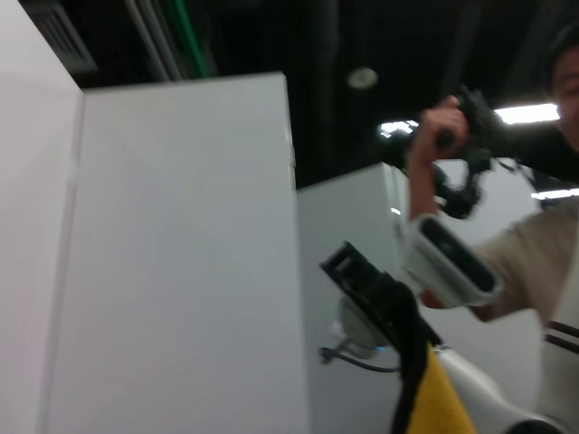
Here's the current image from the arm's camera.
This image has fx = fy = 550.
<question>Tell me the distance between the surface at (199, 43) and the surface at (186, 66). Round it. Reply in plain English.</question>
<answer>15 centimeters or so.</answer>
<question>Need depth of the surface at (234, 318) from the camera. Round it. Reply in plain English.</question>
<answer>Estimated at 91 centimeters.</answer>
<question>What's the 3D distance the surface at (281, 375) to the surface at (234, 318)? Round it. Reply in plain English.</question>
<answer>I get 12 centimeters.</answer>
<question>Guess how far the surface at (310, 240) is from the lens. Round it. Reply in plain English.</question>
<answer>I'd estimate 155 centimeters.</answer>
